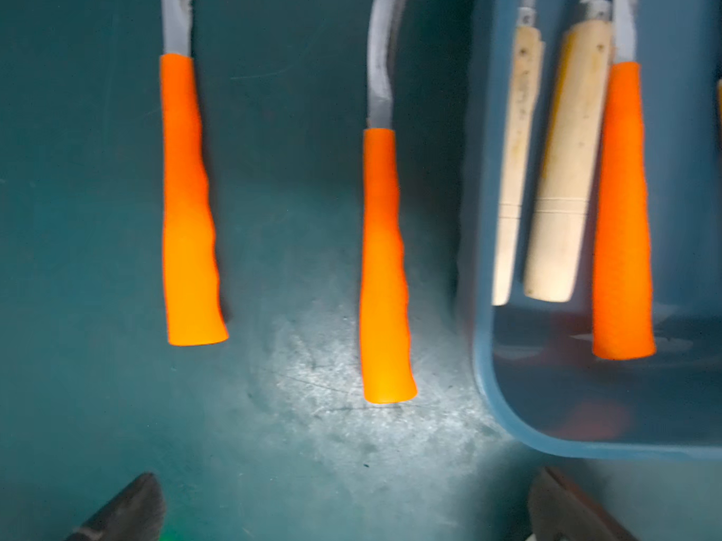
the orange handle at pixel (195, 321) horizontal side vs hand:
left
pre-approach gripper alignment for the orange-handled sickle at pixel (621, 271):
15 cm to the right, 2 cm up
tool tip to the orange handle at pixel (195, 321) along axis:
11 cm
